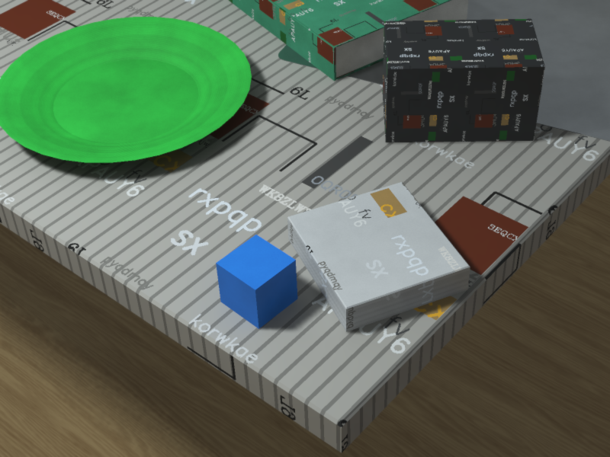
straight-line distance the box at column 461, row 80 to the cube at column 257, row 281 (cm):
24
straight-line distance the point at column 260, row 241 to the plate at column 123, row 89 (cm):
26
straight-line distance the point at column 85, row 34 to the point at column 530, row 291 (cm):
94
